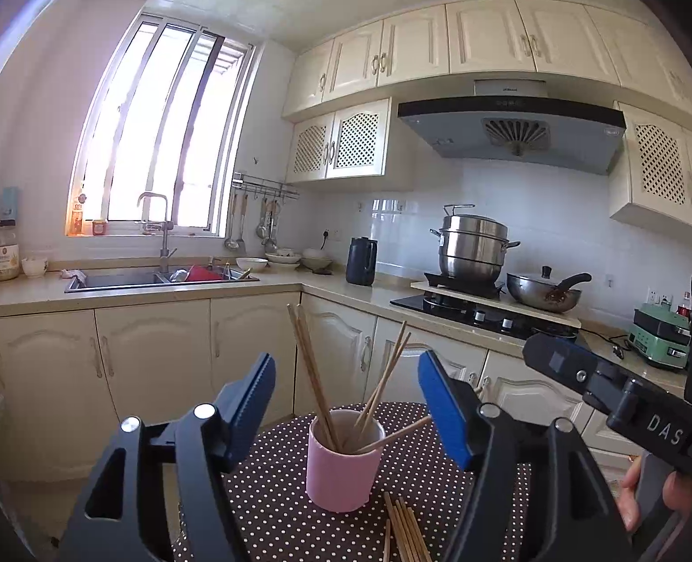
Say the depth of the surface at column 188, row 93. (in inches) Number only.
44.0

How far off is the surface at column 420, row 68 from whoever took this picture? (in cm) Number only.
92.0

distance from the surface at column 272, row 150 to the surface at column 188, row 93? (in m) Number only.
0.692

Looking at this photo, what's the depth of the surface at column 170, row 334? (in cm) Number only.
77.1

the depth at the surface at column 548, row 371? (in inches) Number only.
4.3

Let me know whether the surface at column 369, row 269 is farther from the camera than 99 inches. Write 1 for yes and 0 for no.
0

